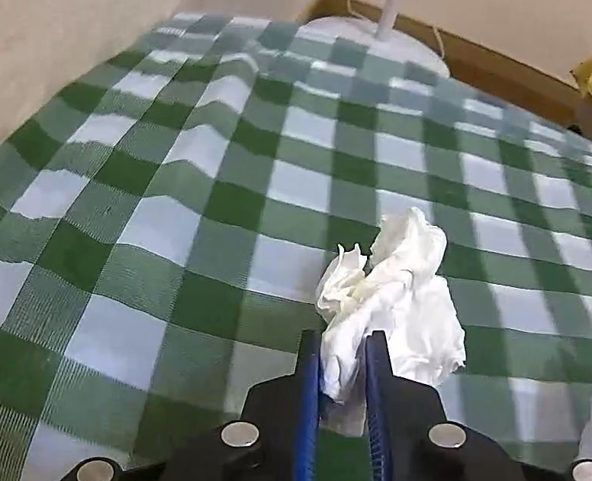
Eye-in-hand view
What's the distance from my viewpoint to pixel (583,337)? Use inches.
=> roughly 8.3 in
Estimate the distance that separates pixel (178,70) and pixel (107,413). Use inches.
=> roughly 9.1 in
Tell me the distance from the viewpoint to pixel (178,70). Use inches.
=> roughly 11.7 in
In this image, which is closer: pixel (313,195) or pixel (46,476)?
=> pixel (46,476)
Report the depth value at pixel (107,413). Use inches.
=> roughly 5.6 in
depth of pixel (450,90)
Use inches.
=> roughly 13.4 in
